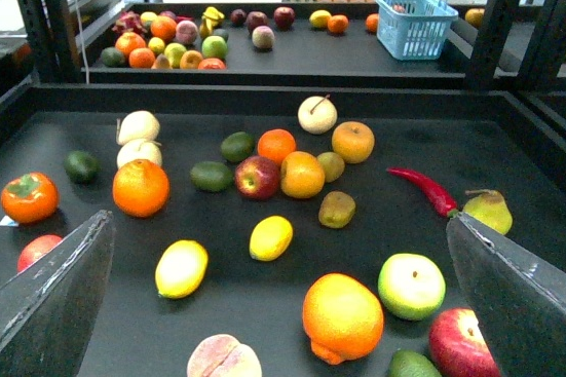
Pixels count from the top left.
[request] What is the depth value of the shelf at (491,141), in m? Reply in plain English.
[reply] In camera coordinates, the shelf at (491,141) has a depth of 0.935 metres.
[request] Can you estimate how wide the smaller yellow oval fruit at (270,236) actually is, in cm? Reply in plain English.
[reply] The real width of the smaller yellow oval fruit at (270,236) is roughly 5.8 centimetres.
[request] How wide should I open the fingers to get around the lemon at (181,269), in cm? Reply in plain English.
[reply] The real-world width of the lemon at (181,269) is close to 6.7 centimetres.
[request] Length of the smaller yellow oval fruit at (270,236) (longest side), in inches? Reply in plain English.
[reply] The longest visible dimension of the smaller yellow oval fruit at (270,236) is 3.2 inches.
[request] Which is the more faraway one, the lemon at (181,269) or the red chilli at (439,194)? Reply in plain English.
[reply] Between the lemon at (181,269) and the red chilli at (439,194), the greater distance from the camera belongs to the red chilli.
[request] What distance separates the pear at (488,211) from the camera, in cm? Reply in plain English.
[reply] Measured from the camera, the pear at (488,211) is 64.4 centimetres away.
